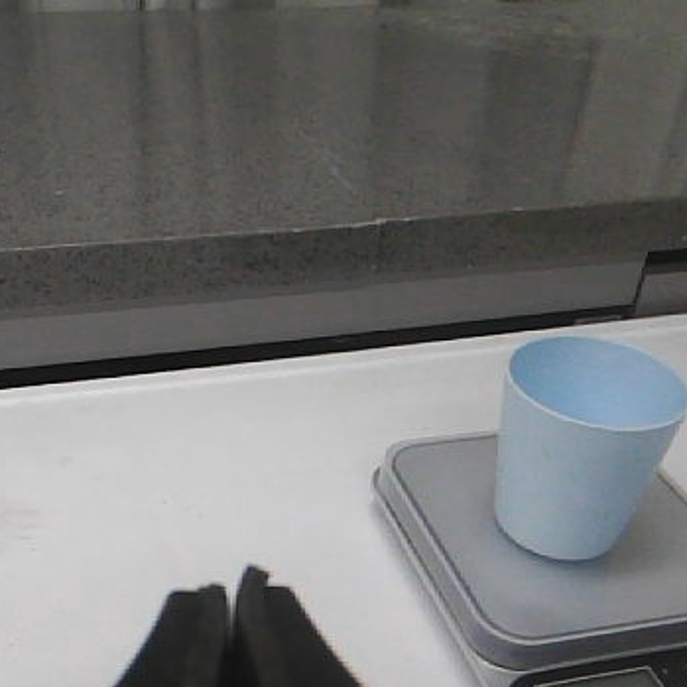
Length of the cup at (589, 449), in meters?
~0.10 meters
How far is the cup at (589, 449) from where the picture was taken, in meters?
~0.39 meters
